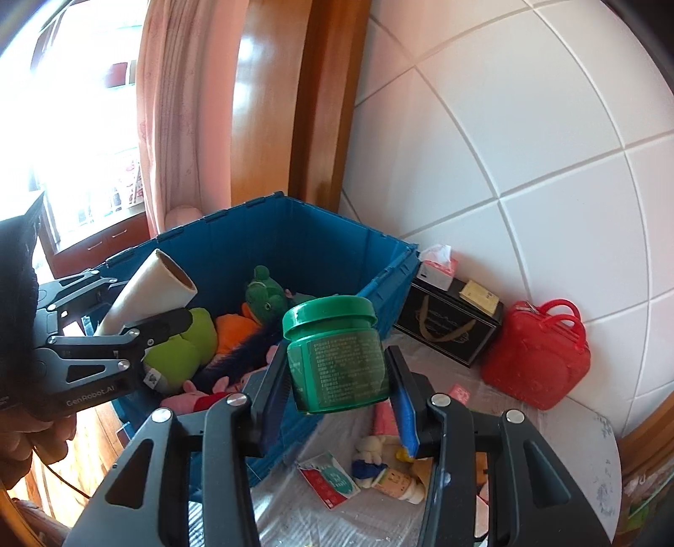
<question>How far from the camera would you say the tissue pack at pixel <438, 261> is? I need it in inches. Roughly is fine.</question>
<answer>24in.</answer>
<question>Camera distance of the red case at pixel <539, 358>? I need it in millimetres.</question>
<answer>Its depth is about 466mm.</answer>
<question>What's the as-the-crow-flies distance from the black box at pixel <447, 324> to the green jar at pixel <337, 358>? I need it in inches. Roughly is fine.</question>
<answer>Straight line: 25in.</answer>
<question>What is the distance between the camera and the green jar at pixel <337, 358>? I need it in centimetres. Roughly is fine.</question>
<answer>The depth is 9cm.</answer>
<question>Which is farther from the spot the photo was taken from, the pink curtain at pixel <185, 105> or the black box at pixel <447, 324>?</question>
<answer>the pink curtain</answer>
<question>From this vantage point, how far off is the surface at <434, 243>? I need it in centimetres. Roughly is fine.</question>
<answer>It's roughly 70cm from the lens.</answer>
